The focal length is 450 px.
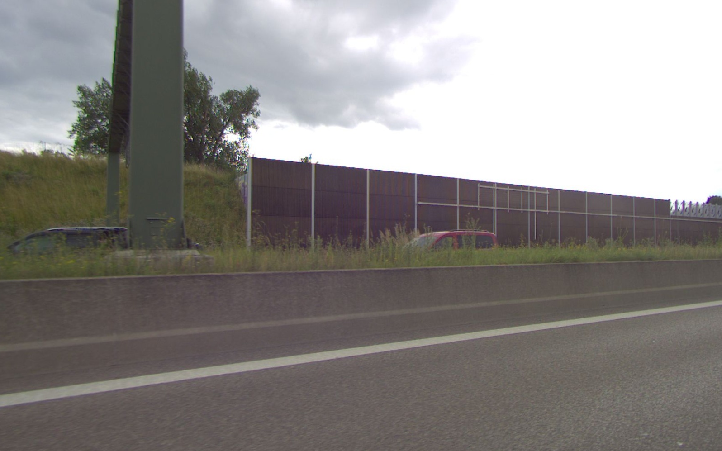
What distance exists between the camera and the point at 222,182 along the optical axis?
134ft

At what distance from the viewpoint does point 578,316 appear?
7.80 metres

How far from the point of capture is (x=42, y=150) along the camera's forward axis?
36.1 metres

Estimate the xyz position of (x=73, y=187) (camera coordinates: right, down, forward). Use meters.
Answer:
(-21.74, -2.77, 33.37)

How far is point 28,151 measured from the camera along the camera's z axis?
35.2 meters

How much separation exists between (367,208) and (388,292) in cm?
3039

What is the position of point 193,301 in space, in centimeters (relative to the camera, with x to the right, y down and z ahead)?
(-198, 87, 524)

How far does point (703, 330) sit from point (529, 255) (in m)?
2.90

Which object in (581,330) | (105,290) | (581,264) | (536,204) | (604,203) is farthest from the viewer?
(604,203)

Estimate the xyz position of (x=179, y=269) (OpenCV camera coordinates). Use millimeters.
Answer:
(-2519, 585, 6134)

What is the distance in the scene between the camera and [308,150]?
5212 centimetres

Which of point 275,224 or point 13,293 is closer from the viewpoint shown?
point 13,293

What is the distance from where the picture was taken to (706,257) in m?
12.2

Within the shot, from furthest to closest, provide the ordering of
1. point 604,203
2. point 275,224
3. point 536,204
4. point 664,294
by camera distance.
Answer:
point 604,203 → point 536,204 → point 275,224 → point 664,294

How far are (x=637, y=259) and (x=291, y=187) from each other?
26.2 meters

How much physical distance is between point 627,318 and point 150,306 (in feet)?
25.0

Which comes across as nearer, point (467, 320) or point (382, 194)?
point (467, 320)

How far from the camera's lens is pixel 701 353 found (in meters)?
5.62

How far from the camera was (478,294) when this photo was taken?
301 inches

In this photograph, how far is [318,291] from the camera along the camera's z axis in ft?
20.1

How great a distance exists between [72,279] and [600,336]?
22.2 ft

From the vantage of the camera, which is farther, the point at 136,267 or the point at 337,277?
the point at 337,277

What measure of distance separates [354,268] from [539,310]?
3.93 metres
